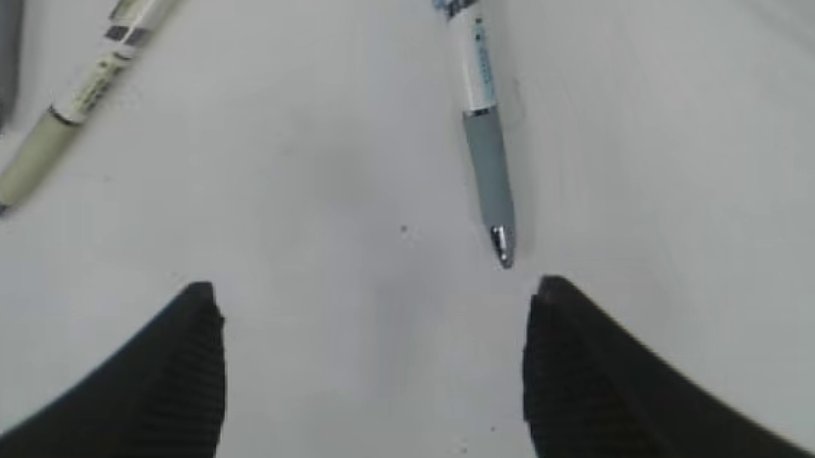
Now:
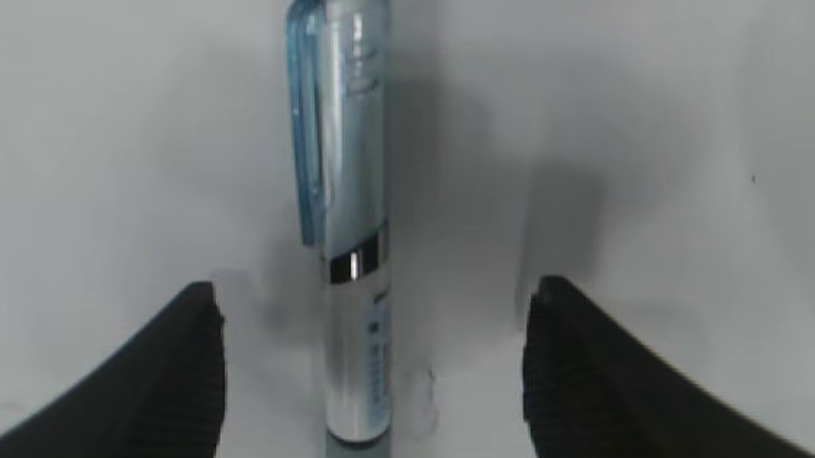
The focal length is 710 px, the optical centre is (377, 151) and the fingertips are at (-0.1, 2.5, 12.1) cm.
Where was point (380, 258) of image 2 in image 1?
out of view
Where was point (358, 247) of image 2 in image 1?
out of view
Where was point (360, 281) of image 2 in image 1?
[466, 10]
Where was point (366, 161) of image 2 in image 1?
out of view
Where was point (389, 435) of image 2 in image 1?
[497, 109]
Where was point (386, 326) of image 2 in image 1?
[485, 38]
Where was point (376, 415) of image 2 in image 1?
[487, 93]
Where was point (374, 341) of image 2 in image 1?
[480, 45]
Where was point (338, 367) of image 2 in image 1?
[461, 69]
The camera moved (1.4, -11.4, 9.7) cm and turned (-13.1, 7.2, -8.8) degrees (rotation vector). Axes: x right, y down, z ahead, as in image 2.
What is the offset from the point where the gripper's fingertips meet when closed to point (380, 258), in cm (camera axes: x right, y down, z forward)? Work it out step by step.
In image 1: out of view, so can't triangulate
Estimated depth ≈ 11.8 cm
Right of the camera = (x − centre x) × depth / focal length = (380 − 377) × 11.8 / 710 = 0.0 cm
Down from the camera = (y − centre y) × depth / focal length = (258 − 151) × 11.8 / 710 = 1.8 cm
Offset = (right, down, depth) − fingertips = (0.0, 1.8, 11.8) − (-0.1, 2.5, 12.1) = (0.1, -0.7, -0.3) cm
Would closing now pinch that exact spot? yes
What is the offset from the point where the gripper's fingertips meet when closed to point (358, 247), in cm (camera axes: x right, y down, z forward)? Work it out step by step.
In image 1: out of view, so can't triangulate
Estimated depth ≈ 11.5 cm
Right of the camera = (x − centre x) × depth / focal length = (358 − 377) × 11.5 / 710 = -0.3 cm
Down from the camera = (y − centre y) × depth / focal length = (247 − 151) × 11.5 / 710 = 1.6 cm
Offset = (right, down, depth) − fingertips = (-0.3, 1.6, 11.5) − (-0.1, 2.5, 12.1) = (-0.2, -0.9, -0.6) cm
Would closing now pinch that exact spot? maybe
